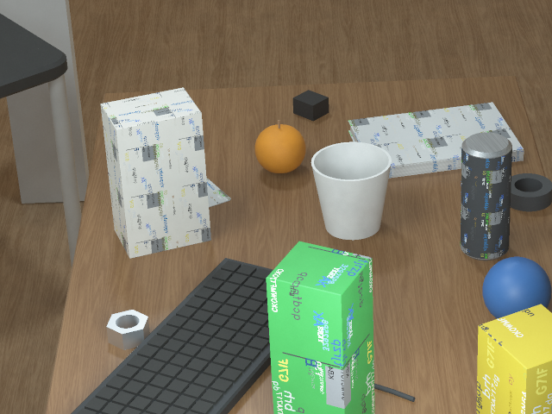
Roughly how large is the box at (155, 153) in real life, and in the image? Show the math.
True span ≈ 17.4 cm
Edges: (149, 94), (166, 249)
Span in the image = sqrt((166 - 149)^2 + (249 - 94)^2) = 156 px
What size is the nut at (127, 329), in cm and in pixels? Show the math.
True span ≈ 4.3 cm
Edges: (107, 332), (149, 327)
Span in the image = sqrt((149 - 107)^2 + (332 - 327)^2) = 42 px
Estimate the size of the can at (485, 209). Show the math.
True span ≈ 14.0 cm
Edges: (485, 260), (487, 132)
Span in the image = sqrt((487 - 485)^2 + (260 - 132)^2) = 128 px
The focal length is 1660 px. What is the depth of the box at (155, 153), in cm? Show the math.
Distance = focal length * true span / span in the image = 1660 * 17.4 / 156 = 185.2 cm
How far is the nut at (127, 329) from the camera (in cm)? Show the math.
Distance = focal length * true span / span in the image = 1660 * 4.3 / 42 = 170.0 cm
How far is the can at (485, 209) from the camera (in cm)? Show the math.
Distance = focal length * true span / span in the image = 1660 * 14.0 / 128 = 181.6 cm
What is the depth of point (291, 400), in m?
1.49
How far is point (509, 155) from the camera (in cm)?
174.0
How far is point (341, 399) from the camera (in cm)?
146.3
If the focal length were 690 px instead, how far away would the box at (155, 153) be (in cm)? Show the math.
Distance = focal length * true span / span in the image = 690 * 17.4 / 156 = 77.0 cm
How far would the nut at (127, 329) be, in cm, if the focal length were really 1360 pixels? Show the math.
Distance = focal length * true span / span in the image = 1360 * 4.3 / 42 = 139.2 cm
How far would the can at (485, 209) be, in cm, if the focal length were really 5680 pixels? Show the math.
Distance = focal length * true span / span in the image = 5680 * 14.0 / 128 = 621.2 cm
